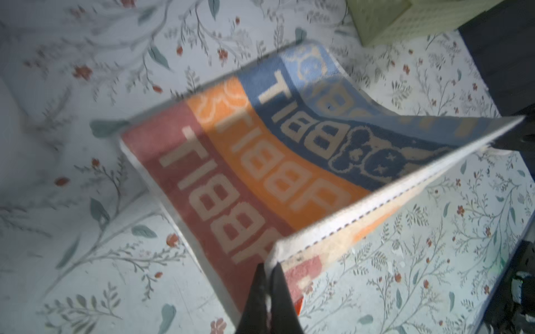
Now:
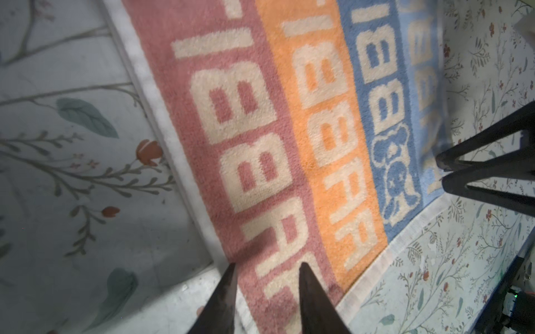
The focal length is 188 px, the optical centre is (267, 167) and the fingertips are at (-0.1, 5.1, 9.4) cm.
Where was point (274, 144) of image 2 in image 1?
[244, 207]
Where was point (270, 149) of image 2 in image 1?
[242, 211]
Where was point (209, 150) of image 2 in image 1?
[203, 224]
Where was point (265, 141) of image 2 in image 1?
[237, 208]
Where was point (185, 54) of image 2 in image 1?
[184, 186]
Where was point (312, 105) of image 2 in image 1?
[263, 175]
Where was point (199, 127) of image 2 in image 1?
[197, 216]
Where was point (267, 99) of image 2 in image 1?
[232, 187]
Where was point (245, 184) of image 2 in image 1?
[230, 235]
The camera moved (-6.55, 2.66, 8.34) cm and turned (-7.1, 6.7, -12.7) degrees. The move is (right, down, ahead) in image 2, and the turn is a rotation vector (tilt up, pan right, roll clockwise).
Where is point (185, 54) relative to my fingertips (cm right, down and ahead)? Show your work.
Match in image 1: (184, 186)
Lens distortion: small, but non-square pixels can throw off triangulation
Depth ≈ 9.1 cm
Right of the camera ≈ -4.0 cm
Down from the camera ≈ -5.1 cm
From the fingertips = (right, down, depth) - fingertips = (-4.0, -5.1, 9.1) - (-0.1, 5.1, 9.4) = (-3.9, -10.2, -0.3) cm
Between the fingers? no
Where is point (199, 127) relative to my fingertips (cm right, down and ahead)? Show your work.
Match in image 1: (197, 216)
Lens distortion: small, but non-square pixels can throw off triangulation
Depth ≈ 9.6 cm
Right of the camera = (x - centre x) × depth / focal length = (199 - 267) × 9.6 / 188 = -3.5 cm
Down from the camera = (y - centre y) × depth / focal length = (127 - 167) × 9.6 / 188 = -2.0 cm
From the fingertips = (right, down, depth) - fingertips = (-3.5, -2.0, 9.6) - (-0.1, 5.1, 9.4) = (-3.4, -7.1, 0.2) cm
Between the fingers? no
